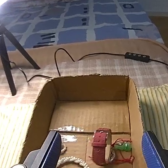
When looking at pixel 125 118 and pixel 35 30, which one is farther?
pixel 35 30

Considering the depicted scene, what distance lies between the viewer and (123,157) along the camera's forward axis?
267 mm

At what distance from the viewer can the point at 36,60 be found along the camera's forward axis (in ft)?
1.744

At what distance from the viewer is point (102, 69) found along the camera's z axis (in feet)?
1.483

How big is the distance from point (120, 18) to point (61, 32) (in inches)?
10.65

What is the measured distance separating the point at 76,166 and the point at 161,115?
18.4 cm

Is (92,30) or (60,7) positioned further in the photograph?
(60,7)

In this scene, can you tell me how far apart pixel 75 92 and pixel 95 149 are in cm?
15.0

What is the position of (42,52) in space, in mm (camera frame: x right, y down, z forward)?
(-137, -102, 560)

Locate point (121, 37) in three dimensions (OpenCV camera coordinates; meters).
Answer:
(0.128, -0.163, 0.597)

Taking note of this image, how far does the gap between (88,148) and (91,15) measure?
682mm

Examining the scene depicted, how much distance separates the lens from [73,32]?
68.5 cm

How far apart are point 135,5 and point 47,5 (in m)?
0.545

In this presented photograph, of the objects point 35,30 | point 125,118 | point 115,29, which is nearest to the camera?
point 125,118

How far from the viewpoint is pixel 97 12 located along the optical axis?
83.7cm

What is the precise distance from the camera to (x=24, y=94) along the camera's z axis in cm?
42.3

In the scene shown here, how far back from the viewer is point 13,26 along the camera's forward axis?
84.2 cm

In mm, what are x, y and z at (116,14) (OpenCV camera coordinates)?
(150, -336, 799)

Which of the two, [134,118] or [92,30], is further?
[92,30]

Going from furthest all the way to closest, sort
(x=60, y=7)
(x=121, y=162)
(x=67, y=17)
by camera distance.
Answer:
(x=60, y=7), (x=67, y=17), (x=121, y=162)

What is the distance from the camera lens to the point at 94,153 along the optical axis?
234 mm

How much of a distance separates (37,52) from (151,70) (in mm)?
356

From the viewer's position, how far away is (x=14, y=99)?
0.416 meters
